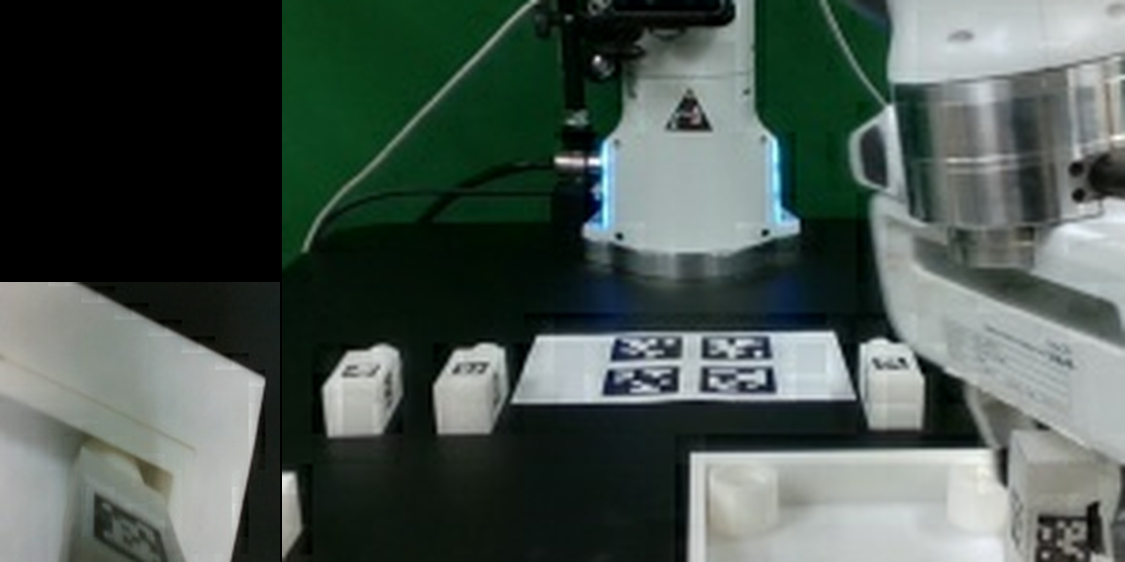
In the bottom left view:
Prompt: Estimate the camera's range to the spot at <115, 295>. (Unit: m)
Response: Depth: 0.14 metres.

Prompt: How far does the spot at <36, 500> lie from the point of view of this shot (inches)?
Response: Depth: 5 inches.

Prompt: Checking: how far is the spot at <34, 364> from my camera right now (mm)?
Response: Approximately 106 millimetres.

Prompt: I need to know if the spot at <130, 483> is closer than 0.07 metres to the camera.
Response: no

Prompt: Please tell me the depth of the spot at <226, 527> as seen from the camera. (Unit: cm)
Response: Maybe 12 centimetres.

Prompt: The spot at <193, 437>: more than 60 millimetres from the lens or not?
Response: yes

